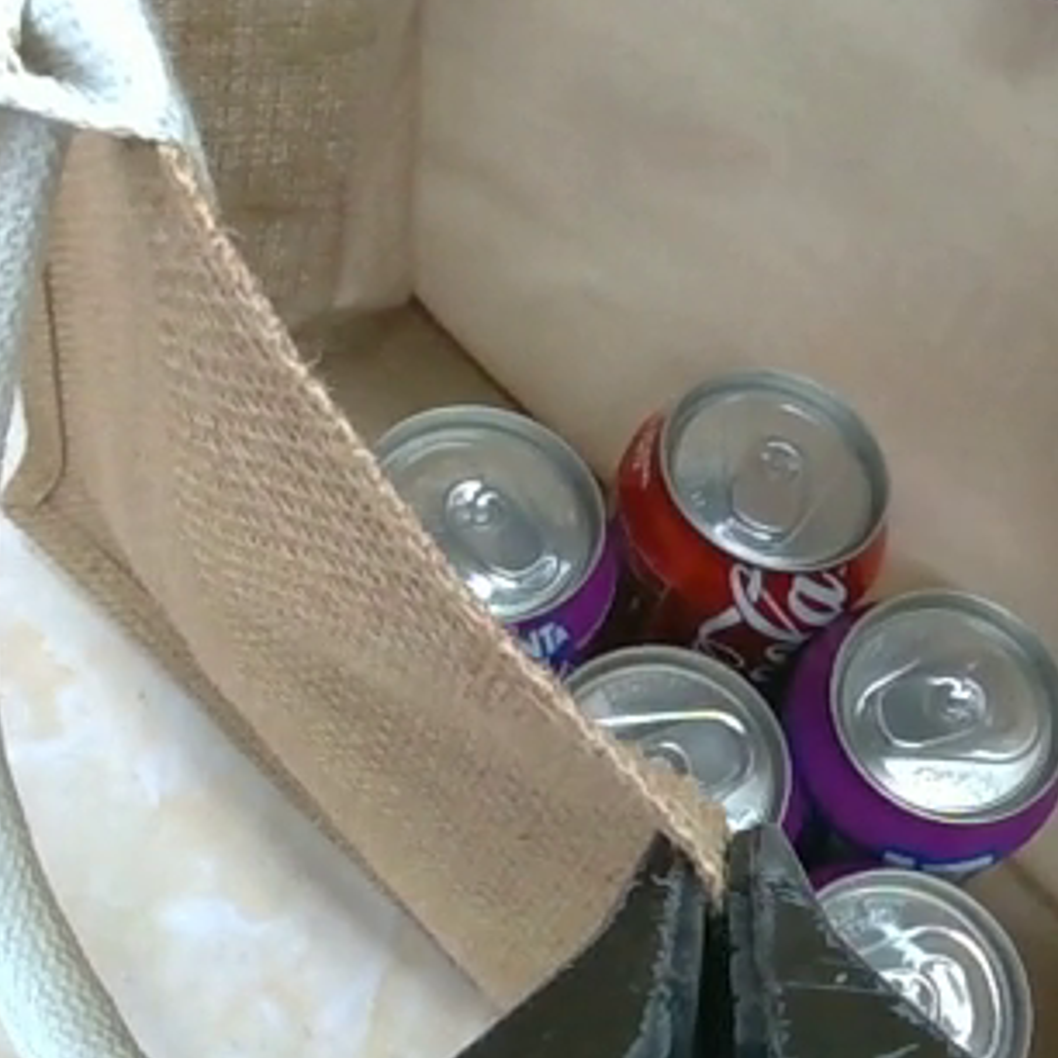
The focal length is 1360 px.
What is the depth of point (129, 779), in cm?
36.9
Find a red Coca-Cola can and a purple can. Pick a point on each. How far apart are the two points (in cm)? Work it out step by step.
Red Coca-Cola can: at (755, 485), depth ≈ 29.7 cm
Purple can: at (509, 503), depth ≈ 29.0 cm
Gap across the image ≈ 5.3 cm
Depth gap = 29.7 − 29.0 = 0.7 cm
Total distance = √(gap across the image² + depth gap²) = √(5.3² + 0.7²) = 5.3 cm
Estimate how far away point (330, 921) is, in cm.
36.4
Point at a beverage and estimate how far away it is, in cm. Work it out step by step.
Position in the image: (917, 928)
Opposite edges: (857, 874), (1028, 1031)
Apparent size = √((1028 − 857)² + (1031 − 874)²) = 232 px
Actual size ≈ 4.5 cm
Distance from the camera = focal length × actual size / apparent size = 1360 × 4.5 / 232 = 26.4 cm
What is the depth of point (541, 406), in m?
0.419
